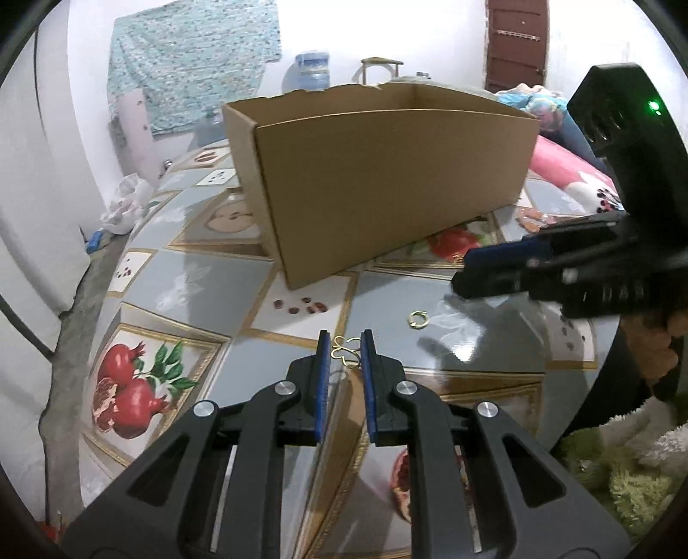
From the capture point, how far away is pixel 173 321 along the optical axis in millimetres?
167

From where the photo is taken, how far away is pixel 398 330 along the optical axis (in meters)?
0.161

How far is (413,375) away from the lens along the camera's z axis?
139 mm

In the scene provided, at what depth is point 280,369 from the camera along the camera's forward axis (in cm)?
14.4

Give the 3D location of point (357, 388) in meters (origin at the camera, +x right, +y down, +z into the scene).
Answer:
(0.006, 0.062, 0.135)

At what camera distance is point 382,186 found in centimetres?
16.1

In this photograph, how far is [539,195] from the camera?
27.6 cm

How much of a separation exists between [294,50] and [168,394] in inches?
86.90

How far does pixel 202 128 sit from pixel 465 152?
194.4 cm

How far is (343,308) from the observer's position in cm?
17.4

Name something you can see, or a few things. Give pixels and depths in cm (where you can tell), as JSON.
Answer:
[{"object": "ring", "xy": [416, 320]}, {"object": "little clip", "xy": [346, 351], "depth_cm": 15.2}, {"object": "box", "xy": [387, 185], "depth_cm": 16.2}, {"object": "table cover", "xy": [194, 275], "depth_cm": 20.0}]

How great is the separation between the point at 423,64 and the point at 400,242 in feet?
8.776

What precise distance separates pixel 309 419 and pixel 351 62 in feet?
7.853

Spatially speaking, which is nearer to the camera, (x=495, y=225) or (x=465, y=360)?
(x=465, y=360)

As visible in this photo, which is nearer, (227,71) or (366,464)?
(366,464)

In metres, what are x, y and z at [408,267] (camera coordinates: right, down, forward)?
(0.048, -0.006, 0.200)

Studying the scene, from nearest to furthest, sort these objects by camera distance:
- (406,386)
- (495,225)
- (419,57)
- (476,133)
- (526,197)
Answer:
1. (406,386)
2. (476,133)
3. (495,225)
4. (526,197)
5. (419,57)

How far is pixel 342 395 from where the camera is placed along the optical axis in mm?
132
